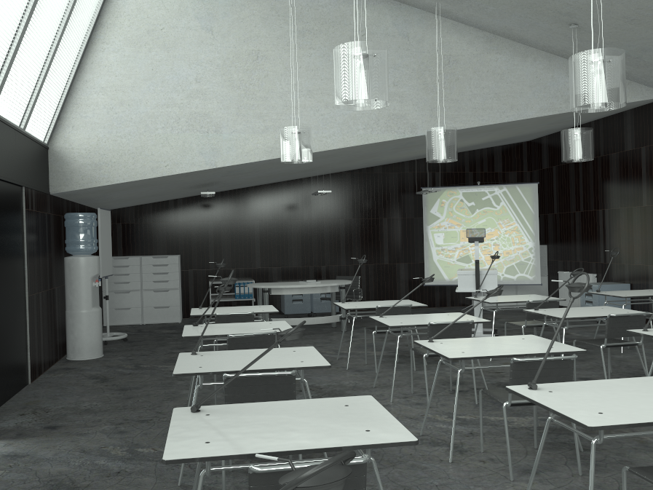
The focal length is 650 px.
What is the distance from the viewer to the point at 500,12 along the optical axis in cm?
794

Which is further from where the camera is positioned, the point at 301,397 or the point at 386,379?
the point at 386,379

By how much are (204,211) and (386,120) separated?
4.72 m

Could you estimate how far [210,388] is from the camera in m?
6.09

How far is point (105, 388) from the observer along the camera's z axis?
618cm

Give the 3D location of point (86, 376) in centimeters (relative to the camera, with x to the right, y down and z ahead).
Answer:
(-252, 138, 674)

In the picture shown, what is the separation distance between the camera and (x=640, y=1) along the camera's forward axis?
6885 millimetres

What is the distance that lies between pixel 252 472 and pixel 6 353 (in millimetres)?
4562

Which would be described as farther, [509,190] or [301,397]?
[509,190]

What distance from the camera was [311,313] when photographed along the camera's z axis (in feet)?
39.6

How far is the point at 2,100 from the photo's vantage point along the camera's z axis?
5.76m

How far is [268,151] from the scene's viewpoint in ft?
26.1

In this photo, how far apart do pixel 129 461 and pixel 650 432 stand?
3.02 meters

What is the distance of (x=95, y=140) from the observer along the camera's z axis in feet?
24.8

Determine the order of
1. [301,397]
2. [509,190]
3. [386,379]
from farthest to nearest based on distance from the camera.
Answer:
[509,190] > [386,379] > [301,397]

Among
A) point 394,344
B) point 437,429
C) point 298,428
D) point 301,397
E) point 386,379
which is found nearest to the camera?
point 298,428

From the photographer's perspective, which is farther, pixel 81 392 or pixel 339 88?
pixel 81 392

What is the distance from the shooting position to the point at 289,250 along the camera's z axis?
12042 millimetres

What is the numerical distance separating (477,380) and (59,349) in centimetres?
492

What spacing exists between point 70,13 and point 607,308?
20.1ft

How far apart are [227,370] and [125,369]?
386 cm

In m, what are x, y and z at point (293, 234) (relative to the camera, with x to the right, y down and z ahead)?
(-0.63, -0.19, 12.05)

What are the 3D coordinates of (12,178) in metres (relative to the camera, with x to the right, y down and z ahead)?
(-2.95, -0.63, 6.00)
